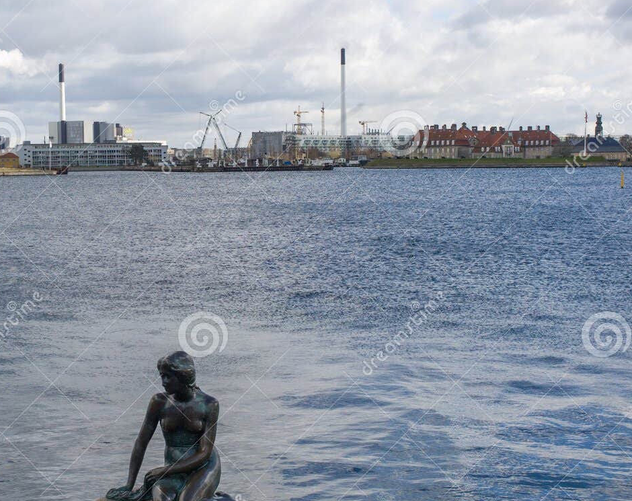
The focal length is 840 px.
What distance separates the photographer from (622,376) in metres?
21.7

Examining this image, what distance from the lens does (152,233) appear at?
68.2 metres

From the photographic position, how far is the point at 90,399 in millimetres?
19350

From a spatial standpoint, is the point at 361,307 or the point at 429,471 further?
the point at 361,307

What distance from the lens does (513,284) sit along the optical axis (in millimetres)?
38887

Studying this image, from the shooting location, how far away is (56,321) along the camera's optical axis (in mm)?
29326

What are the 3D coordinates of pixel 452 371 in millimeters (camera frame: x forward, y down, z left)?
(22244, 3199, -3592)

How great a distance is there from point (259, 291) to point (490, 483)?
75.6 ft

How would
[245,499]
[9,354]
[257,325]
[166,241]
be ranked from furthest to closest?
[166,241] > [257,325] > [9,354] > [245,499]

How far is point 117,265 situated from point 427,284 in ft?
58.4

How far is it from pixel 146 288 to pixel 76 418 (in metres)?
19.8

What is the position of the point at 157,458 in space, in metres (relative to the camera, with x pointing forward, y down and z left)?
(15.18, 3.76, 2.87)

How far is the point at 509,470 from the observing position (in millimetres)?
14976

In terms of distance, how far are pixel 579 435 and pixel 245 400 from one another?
7.29 m

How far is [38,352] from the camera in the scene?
79.8ft

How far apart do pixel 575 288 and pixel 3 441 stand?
28487 mm

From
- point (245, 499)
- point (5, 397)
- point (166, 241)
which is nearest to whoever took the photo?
point (245, 499)

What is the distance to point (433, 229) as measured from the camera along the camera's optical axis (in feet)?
229

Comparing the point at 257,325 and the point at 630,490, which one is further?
the point at 257,325

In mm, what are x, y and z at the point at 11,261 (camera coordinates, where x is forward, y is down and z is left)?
(48282, 628, 17575)

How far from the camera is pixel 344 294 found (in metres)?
36.1

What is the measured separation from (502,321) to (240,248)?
28.0 metres

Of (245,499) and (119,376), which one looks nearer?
(245,499)
